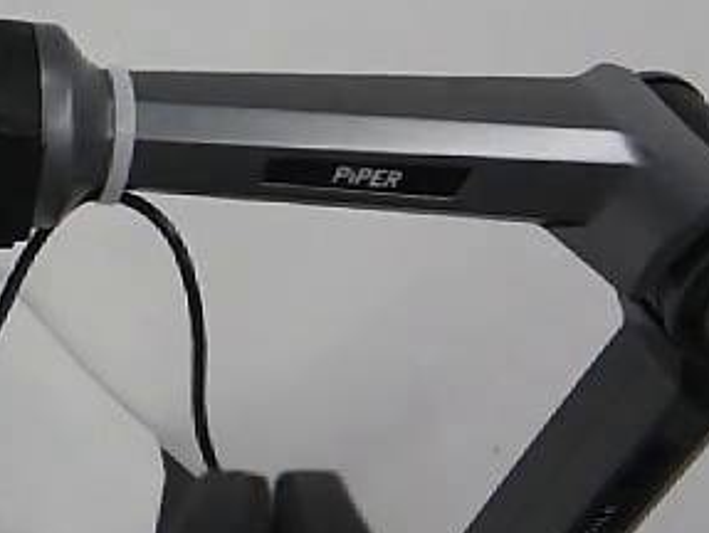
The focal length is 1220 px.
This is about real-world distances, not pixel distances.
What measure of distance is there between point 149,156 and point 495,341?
0.448 metres

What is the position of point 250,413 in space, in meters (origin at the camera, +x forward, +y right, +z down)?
(0.775, -0.066, 0.093)

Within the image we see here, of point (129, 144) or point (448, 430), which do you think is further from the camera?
point (448, 430)

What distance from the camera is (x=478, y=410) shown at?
77.3 cm

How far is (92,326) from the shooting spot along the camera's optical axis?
761mm

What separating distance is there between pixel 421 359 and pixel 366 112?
0.417 meters

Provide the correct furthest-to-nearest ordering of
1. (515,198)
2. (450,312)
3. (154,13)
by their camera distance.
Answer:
(450,312), (154,13), (515,198)

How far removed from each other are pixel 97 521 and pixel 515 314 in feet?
0.905

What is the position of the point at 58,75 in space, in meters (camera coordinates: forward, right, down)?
(0.320, -0.079, -0.051)

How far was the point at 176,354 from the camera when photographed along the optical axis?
0.770m

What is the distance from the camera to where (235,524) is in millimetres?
103

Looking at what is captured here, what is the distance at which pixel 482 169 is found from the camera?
0.367 m

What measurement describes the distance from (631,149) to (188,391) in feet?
1.492

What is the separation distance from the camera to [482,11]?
642 millimetres

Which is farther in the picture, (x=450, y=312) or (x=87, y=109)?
(x=450, y=312)

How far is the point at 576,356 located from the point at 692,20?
0.218 metres

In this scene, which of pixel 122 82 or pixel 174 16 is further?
pixel 174 16

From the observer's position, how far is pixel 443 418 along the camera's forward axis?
775mm

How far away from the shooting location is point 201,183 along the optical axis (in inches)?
13.57

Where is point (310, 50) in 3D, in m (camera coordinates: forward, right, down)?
(0.656, -0.024, -0.117)

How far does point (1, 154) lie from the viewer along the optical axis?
0.308m

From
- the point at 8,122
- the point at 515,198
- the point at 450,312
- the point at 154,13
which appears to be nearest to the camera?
the point at 8,122

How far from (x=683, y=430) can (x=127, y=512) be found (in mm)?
424
